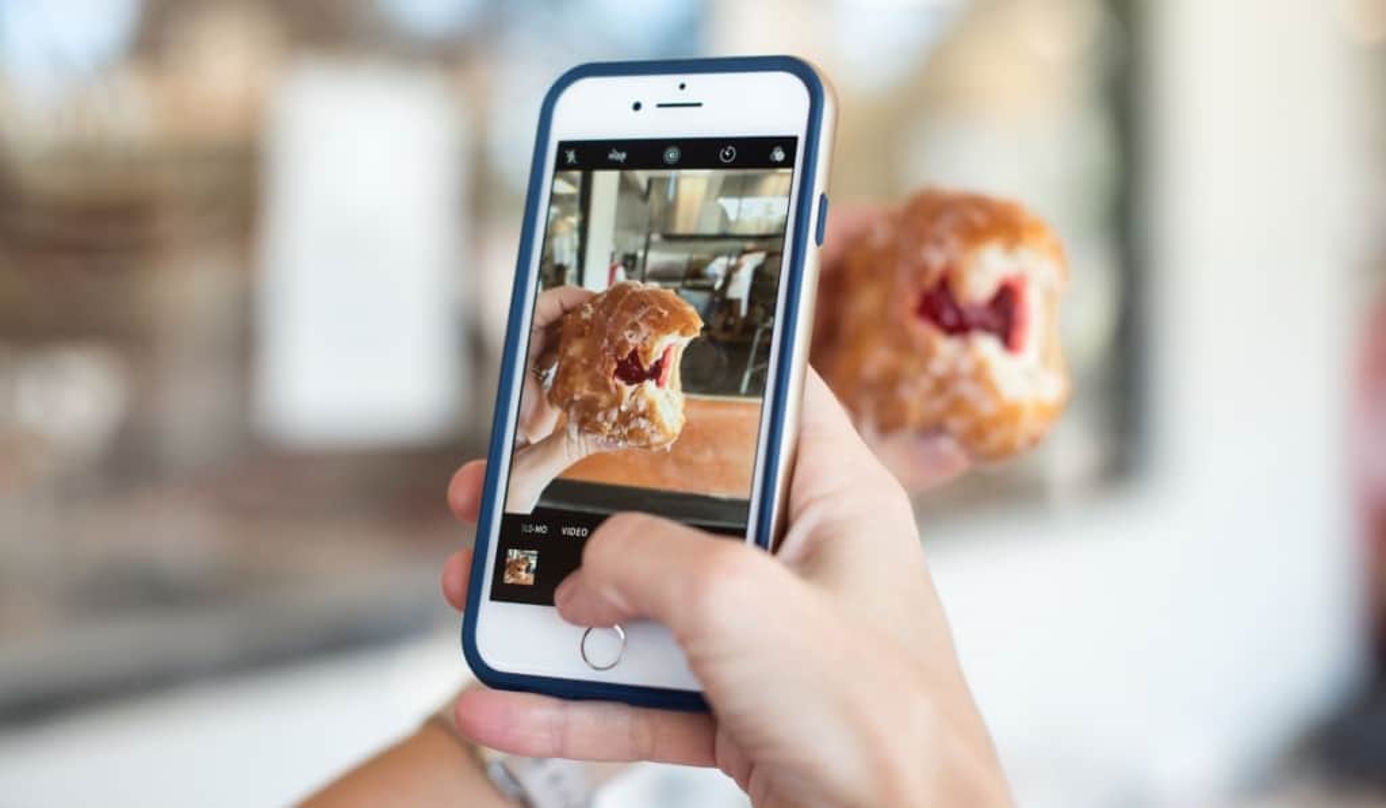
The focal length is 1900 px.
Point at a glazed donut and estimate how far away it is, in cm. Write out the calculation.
Position in the image: (949, 326)
Opposite edges: (938, 190), (972, 456)
Size in pixels = √((972 - 938)² + (456 - 190)²) = 268 px
True size ≈ 7.2 cm
Distance = focal length · true size / size in pixels = 1900 · 7.2 / 268 = 51.0 cm
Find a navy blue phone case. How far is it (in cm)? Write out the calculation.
Position in the image: (512, 355)
Opposite edges: (533, 688), (716, 61)
Size in pixels = √((716 - 533)² + (688 - 61)²) = 653 px
True size ≈ 14.6 cm
Distance = focal length · true size / size in pixels = 1900 · 14.6 / 653 = 42.5 cm
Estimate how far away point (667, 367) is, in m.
0.417
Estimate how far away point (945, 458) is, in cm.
52.4
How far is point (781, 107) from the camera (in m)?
0.434
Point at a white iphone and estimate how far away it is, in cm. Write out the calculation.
Position in the image: (646, 351)
Opposite edges: (558, 694), (724, 62)
Size in pixels = √((724 - 558)² + (694 - 62)²) = 653 px
True size ≈ 14.6 cm
Distance = focal length · true size / size in pixels = 1900 · 14.6 / 653 = 42.5 cm
